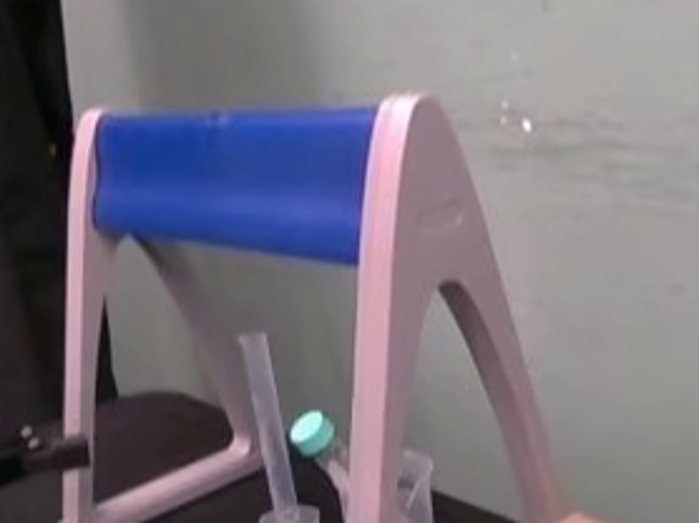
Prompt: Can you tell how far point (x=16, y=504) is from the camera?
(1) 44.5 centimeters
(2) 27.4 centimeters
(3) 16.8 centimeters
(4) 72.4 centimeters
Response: 4

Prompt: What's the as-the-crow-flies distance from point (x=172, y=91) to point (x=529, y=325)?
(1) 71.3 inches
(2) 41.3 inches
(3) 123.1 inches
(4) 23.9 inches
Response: 4

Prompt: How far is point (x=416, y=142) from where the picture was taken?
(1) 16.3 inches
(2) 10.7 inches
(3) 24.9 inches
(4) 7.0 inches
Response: 1

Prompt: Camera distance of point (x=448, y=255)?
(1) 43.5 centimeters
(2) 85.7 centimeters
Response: 1

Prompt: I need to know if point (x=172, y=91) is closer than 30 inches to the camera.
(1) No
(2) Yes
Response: 1

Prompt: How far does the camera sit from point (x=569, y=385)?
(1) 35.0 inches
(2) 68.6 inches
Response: 1

